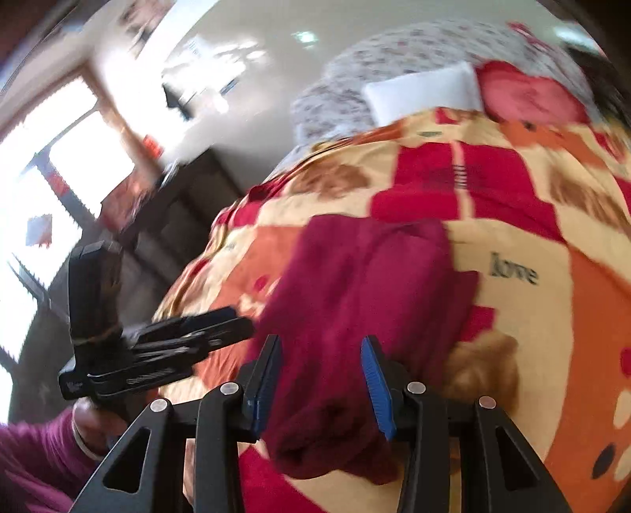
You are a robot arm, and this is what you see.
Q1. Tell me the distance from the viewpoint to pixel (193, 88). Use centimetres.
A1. 118.3 cm

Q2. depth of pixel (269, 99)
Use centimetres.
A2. 116.2 cm

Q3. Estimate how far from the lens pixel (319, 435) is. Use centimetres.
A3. 13.3 cm

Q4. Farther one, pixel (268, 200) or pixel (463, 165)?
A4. Pixel (268, 200)

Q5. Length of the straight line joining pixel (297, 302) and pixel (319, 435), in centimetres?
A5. 13.1 cm

